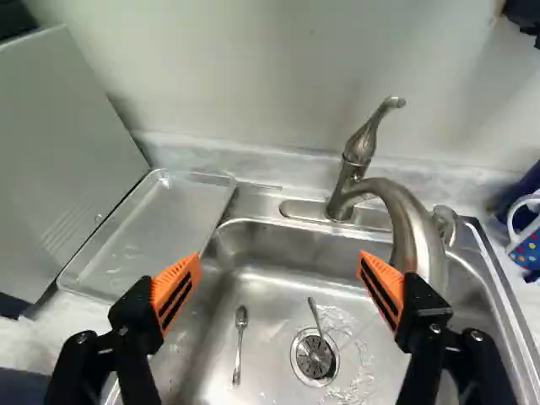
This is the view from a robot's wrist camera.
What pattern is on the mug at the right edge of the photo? The mug has colorful dots on a blue background.
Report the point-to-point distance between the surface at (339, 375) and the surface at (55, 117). about 29 inches
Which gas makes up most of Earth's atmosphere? Nitrogen
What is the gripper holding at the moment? Nothing, it's empty
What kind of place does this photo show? It shows a kitchen-style sink set into a light countertop against a pale wall.
